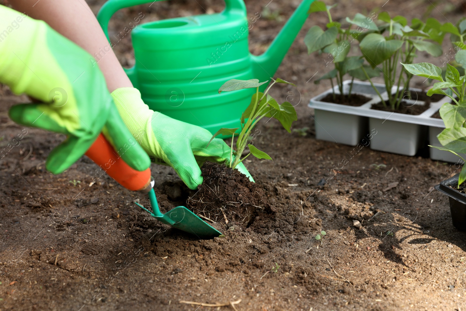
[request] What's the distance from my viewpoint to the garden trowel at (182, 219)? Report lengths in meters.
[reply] 0.734 m
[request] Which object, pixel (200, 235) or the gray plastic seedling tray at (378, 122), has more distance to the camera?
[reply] the gray plastic seedling tray at (378, 122)
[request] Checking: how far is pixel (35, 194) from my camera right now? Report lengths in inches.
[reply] 34.8 in
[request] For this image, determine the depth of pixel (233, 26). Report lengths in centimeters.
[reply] 94.6 cm
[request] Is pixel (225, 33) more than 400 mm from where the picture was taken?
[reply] yes
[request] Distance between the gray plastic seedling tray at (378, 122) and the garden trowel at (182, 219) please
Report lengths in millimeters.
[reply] 390 mm
